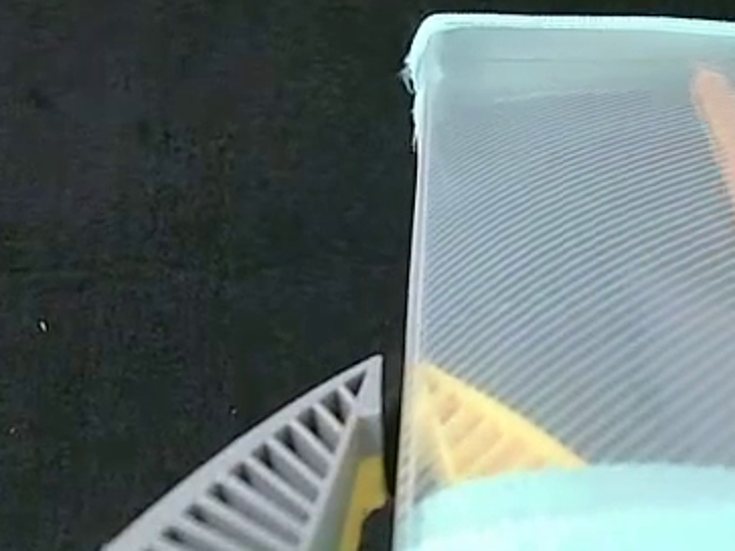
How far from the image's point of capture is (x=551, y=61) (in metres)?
0.277

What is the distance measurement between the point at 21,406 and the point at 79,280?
4.3 centimetres

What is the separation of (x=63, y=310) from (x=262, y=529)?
221mm

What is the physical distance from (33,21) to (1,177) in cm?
6.4

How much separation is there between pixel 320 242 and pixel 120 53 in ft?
0.364

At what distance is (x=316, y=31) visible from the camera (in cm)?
32.1

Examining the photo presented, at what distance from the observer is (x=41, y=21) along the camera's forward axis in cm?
35.2

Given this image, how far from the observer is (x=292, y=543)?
101 millimetres

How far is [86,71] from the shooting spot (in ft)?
1.113

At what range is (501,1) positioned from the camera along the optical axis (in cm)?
30.8

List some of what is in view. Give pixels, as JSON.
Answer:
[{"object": "pouch", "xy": [628, 272]}]

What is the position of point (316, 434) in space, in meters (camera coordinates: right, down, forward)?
(-0.007, 0.021, 0.123)

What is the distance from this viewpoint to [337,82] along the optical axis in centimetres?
31.2

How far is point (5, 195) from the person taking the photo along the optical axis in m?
0.329

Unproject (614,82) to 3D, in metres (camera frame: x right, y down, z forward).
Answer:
(0.075, -0.059, 0.273)
